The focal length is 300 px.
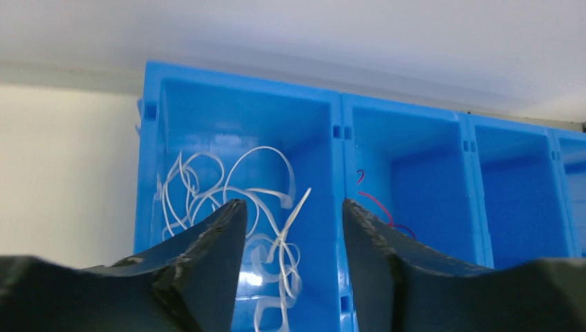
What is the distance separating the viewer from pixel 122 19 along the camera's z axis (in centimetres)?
23.9

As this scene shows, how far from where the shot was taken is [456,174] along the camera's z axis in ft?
1.025

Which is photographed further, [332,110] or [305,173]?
[305,173]

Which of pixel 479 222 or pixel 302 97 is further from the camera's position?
pixel 479 222

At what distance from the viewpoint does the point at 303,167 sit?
29.9 centimetres

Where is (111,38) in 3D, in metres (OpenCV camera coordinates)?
(-0.162, -0.115, 0.258)

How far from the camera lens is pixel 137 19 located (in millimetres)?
240

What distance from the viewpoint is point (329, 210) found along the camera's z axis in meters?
0.246

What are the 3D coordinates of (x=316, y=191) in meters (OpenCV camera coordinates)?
(0.017, 0.020, 0.269)

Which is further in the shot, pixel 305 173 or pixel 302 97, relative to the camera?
pixel 305 173

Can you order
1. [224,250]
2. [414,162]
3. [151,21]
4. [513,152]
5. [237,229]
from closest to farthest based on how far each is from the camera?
[224,250] → [237,229] → [151,21] → [414,162] → [513,152]

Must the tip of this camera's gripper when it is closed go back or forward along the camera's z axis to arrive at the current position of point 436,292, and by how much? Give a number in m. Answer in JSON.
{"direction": "back", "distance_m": 0.100}

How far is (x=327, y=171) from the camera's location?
0.251 metres

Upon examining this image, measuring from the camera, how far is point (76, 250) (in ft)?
0.865

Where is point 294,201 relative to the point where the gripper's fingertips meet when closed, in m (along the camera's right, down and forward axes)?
(-0.001, 0.015, 0.167)

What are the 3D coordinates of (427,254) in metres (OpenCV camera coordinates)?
(0.035, 0.023, 0.081)

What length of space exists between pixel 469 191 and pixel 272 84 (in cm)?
22.0

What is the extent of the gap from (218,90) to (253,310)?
0.699 ft

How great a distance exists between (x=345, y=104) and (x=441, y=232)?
18.2 centimetres

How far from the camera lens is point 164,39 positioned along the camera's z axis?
0.871 feet

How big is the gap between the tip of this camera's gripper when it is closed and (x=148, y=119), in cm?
13.1

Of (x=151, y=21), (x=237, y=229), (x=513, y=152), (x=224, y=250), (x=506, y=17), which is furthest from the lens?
(x=513, y=152)

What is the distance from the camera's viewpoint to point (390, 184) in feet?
1.304

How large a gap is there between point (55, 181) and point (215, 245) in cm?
26.3

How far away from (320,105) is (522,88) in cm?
36.8

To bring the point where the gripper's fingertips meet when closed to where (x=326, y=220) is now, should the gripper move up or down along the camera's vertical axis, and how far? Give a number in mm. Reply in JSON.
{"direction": "down", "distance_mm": 24}
